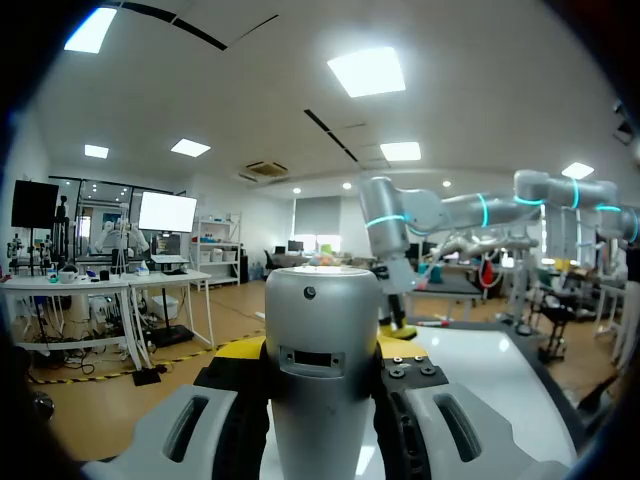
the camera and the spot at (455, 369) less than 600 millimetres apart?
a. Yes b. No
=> a.
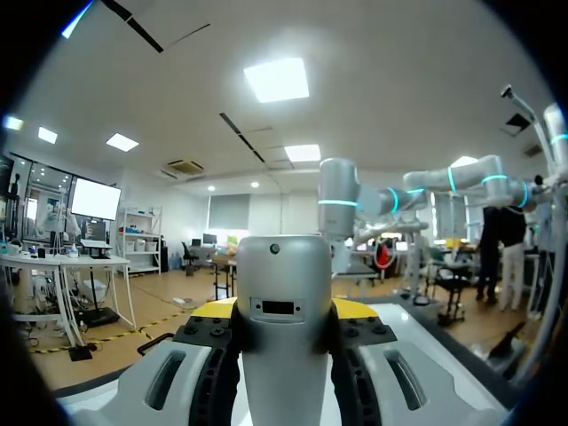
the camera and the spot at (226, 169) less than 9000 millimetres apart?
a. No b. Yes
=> b.
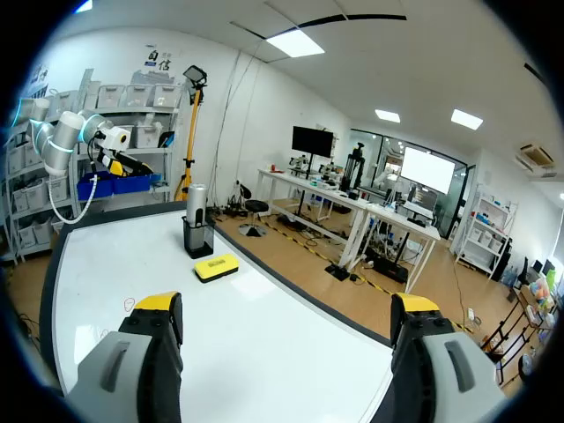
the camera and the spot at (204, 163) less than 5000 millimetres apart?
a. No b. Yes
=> b.
